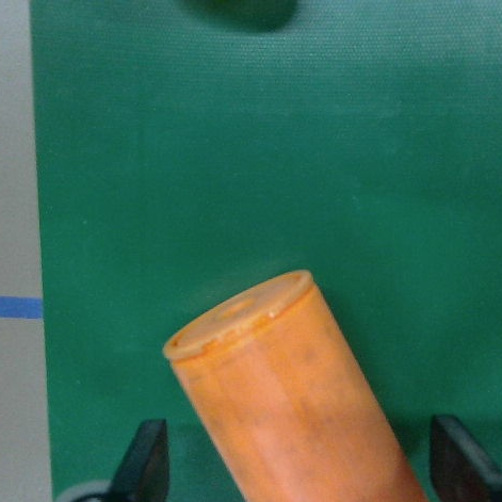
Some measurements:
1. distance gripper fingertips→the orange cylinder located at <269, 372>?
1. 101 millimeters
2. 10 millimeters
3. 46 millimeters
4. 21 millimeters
3
